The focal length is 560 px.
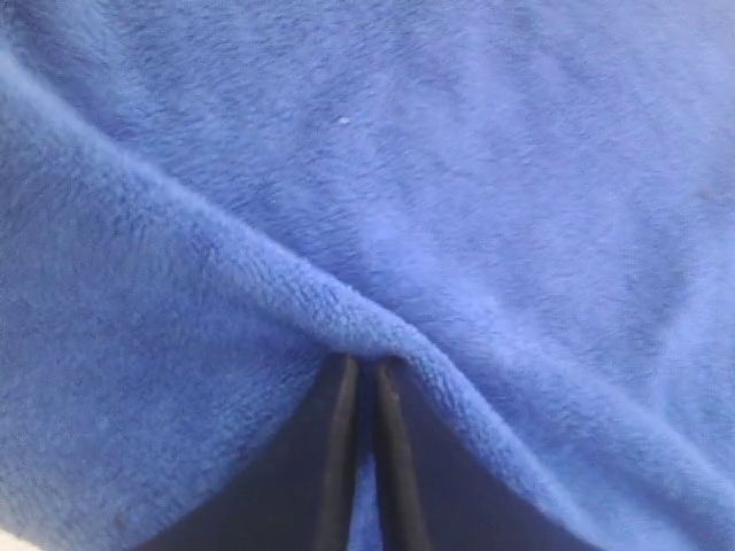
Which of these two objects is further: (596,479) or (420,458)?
(596,479)

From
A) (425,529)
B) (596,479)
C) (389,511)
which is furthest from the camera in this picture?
(596,479)

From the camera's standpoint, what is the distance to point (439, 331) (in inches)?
4.76

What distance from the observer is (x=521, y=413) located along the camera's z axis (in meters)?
0.12

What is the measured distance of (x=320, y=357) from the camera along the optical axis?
0.377 ft

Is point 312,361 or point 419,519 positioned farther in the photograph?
point 312,361

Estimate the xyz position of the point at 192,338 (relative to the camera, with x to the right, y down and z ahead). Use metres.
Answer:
(-0.034, 0.017, 0.111)

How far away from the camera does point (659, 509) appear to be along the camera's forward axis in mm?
131

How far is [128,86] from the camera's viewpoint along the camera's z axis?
11.5 centimetres

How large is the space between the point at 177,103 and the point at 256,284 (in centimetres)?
4.0

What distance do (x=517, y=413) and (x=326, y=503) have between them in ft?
0.22

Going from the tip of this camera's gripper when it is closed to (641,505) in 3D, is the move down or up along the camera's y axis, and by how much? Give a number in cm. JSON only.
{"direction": "down", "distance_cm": 2.6}

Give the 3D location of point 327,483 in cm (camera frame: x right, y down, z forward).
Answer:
(-0.5, 3.0, 7.3)

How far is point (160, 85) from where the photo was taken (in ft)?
0.38

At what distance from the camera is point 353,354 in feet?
0.38

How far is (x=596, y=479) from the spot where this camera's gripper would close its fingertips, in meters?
0.06

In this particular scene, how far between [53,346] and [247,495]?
0.06 m

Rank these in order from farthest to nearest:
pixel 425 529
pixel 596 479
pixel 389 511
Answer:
pixel 596 479 > pixel 389 511 > pixel 425 529

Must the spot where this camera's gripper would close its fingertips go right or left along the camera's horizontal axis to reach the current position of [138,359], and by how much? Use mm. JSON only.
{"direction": "left", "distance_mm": 43}

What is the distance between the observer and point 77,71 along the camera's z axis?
114 millimetres

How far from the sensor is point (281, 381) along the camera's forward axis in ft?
0.37

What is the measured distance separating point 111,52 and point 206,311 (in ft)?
0.18

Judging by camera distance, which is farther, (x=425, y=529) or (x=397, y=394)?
(x=397, y=394)

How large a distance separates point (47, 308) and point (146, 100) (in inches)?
1.75

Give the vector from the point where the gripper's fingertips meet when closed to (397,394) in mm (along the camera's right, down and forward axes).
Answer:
(6, -7, -22)

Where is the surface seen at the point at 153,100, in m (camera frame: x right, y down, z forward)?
(-0.043, -0.031, 0.115)

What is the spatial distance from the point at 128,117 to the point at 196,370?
0.172ft
